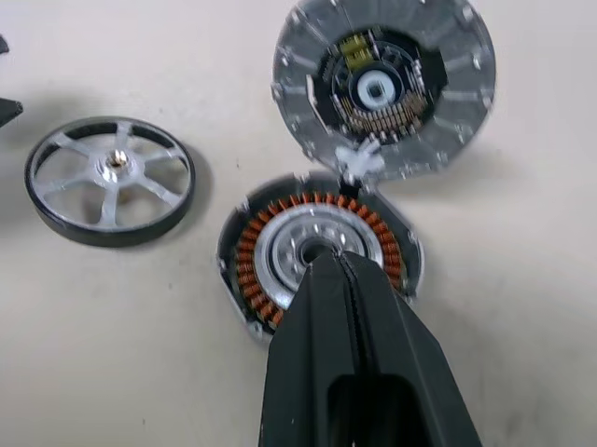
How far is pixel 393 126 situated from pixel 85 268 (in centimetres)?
17.0

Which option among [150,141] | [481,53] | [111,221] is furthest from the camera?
[150,141]

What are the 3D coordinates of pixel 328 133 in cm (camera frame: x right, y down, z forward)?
(1.6, -4.3, 17.9)

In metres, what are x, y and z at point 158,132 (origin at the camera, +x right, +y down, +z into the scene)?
(-0.082, -0.054, 0.217)

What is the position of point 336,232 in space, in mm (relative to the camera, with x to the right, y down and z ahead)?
(19, 4, 180)

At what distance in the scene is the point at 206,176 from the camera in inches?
8.79

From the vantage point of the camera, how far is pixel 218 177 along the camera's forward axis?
223 mm

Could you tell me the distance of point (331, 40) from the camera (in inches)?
6.09

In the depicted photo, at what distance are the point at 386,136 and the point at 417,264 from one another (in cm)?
6.1

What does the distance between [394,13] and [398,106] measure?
0.039 meters

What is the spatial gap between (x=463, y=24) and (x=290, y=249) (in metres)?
0.115

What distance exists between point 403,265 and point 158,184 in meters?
0.133

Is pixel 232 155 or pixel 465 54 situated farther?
pixel 232 155

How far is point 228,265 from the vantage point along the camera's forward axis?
17.1cm

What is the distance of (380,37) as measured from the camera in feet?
0.492

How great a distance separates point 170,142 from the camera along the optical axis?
21.6cm

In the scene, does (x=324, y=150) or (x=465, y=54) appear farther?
(x=324, y=150)

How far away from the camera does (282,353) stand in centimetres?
6.5

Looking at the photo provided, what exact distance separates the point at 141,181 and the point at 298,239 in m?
0.090

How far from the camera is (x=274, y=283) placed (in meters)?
0.166

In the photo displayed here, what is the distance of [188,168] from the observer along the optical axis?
0.211m

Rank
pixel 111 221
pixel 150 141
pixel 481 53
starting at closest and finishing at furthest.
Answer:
pixel 481 53, pixel 111 221, pixel 150 141
